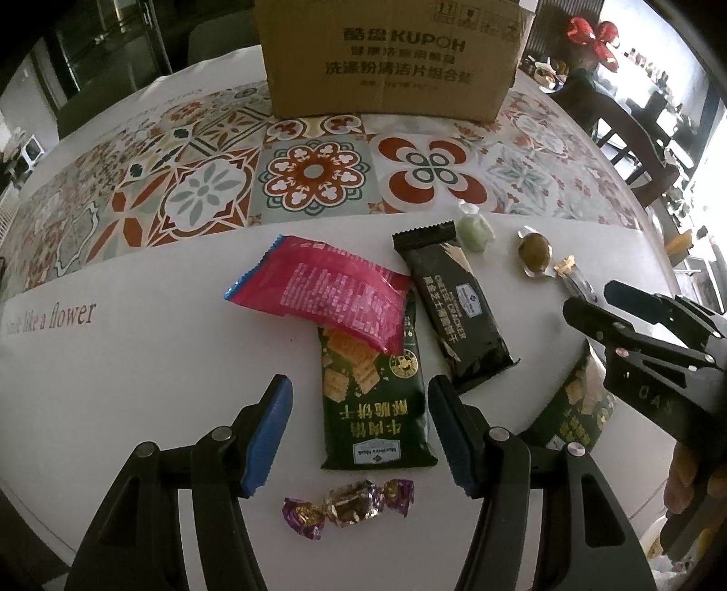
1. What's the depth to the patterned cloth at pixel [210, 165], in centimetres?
The camera is 19.4 centimetres from the patterned cloth at pixel [210, 165].
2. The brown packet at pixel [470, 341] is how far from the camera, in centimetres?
Roughly 13.2 centimetres.
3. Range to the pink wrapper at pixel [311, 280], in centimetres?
Around 12.2 centimetres.
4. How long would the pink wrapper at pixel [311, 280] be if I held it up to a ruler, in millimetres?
It's about 76 millimetres long.
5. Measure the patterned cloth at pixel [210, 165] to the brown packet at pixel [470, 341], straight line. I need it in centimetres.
24.2 centimetres
